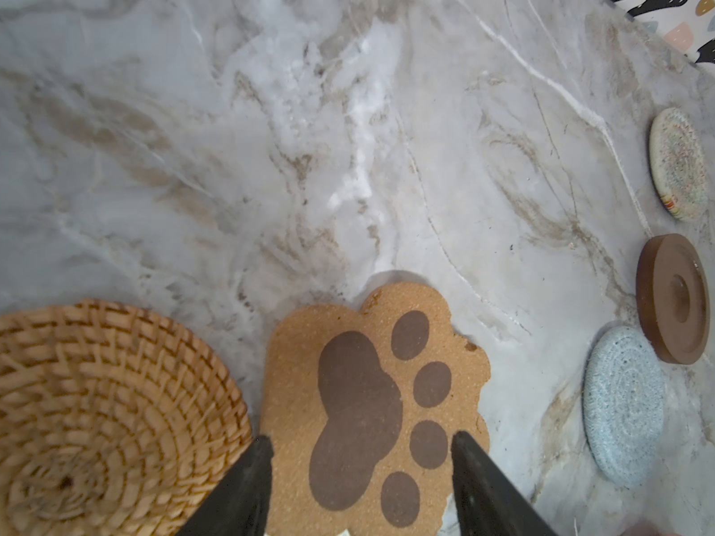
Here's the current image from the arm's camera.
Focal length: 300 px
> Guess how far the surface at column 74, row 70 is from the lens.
10.9 centimetres
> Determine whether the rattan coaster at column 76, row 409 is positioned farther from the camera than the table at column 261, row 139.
nope
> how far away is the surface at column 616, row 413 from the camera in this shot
21.0 centimetres
